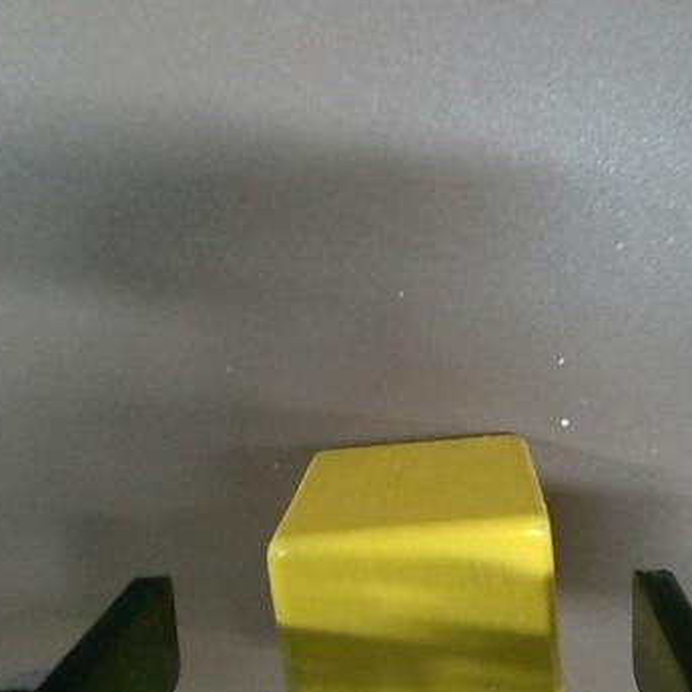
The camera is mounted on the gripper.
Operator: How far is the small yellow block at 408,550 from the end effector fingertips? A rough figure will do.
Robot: About 0.04m.
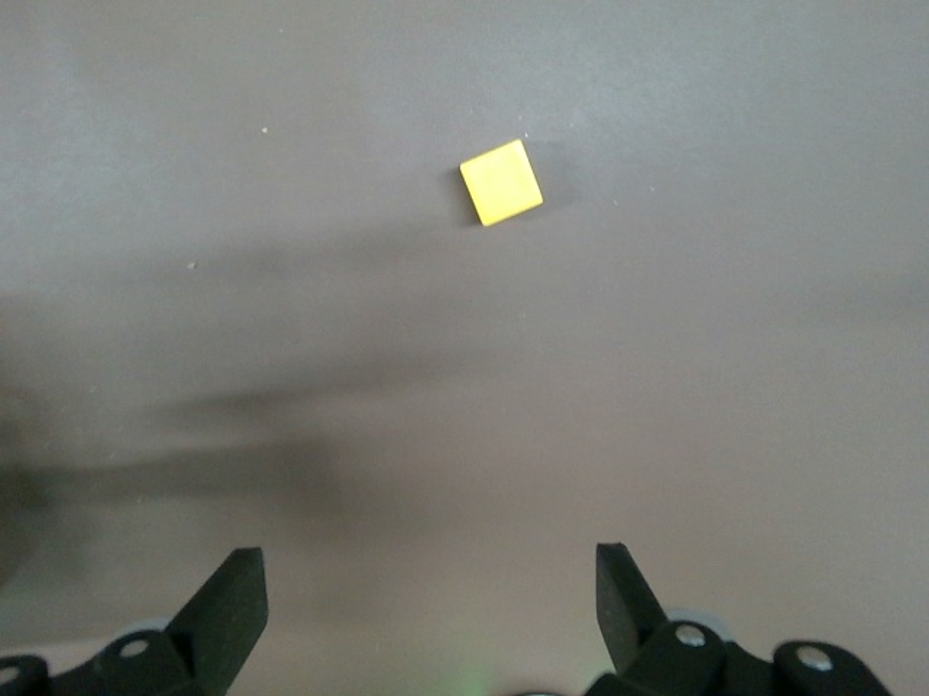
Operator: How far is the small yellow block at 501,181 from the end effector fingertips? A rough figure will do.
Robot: About 0.32m.
